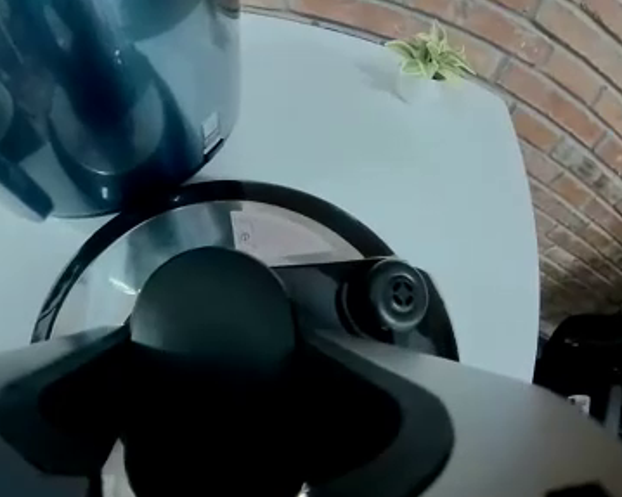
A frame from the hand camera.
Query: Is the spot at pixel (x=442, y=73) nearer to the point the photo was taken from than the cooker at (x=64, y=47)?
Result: no
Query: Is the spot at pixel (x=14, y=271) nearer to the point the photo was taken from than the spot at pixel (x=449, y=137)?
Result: yes
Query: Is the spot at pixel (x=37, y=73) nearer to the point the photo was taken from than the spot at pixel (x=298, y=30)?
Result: yes
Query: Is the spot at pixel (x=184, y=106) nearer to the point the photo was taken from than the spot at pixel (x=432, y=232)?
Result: yes
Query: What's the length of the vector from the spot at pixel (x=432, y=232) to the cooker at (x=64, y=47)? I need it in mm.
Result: 268 millimetres
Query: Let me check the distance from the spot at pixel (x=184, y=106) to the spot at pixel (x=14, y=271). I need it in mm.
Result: 189 millimetres
